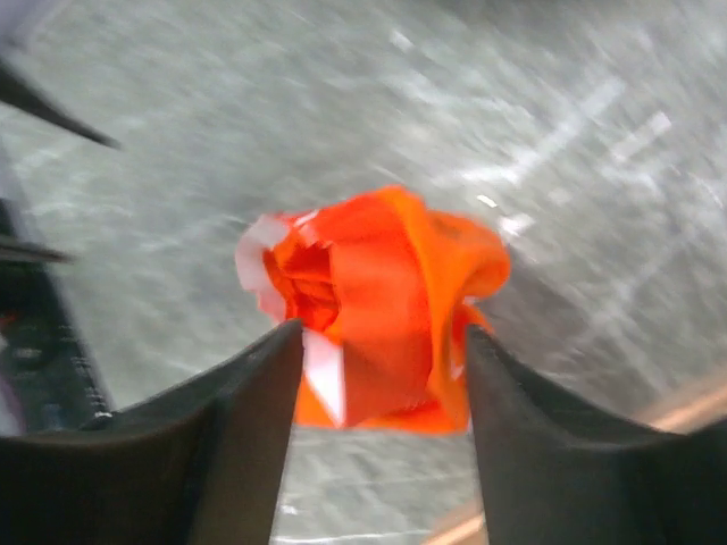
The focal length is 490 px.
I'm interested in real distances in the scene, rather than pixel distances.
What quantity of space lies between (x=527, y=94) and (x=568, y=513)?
347mm

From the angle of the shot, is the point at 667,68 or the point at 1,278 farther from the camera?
the point at 1,278

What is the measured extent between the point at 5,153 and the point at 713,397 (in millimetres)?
725

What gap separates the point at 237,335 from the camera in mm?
449

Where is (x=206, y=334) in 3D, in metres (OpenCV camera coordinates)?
(-0.143, 0.057, 0.464)

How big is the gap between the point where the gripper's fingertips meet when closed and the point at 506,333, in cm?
22.5

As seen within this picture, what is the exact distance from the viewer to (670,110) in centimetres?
31.0

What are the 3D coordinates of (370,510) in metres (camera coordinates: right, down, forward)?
(0.006, 0.188, 0.389)

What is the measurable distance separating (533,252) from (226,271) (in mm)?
270

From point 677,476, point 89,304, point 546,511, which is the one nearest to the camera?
point 677,476

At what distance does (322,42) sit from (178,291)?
0.858 feet

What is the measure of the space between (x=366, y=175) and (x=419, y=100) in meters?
0.072

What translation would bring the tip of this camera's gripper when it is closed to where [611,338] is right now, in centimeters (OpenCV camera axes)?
(16.2, 2.7, 17.2)

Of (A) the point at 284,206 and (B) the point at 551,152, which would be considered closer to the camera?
(B) the point at 551,152

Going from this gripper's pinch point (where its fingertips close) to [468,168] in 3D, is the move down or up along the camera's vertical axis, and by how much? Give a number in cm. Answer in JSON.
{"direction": "up", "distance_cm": 9.6}

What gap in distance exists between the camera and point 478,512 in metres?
0.333

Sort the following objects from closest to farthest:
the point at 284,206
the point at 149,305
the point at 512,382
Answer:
1. the point at 512,382
2. the point at 284,206
3. the point at 149,305

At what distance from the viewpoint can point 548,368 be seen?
0.337m

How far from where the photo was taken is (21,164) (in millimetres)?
583

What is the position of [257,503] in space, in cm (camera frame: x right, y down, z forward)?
(-2.2, 4.8, 10.4)

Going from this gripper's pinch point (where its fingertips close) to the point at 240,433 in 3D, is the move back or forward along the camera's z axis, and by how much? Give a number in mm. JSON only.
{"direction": "back", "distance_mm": 57}

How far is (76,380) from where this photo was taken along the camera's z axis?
0.529m

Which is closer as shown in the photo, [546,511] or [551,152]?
[546,511]

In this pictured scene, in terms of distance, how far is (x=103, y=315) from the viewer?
52.0 cm

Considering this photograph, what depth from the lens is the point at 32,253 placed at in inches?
11.63

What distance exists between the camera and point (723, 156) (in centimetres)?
29.7

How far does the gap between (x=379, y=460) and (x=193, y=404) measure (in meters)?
0.330
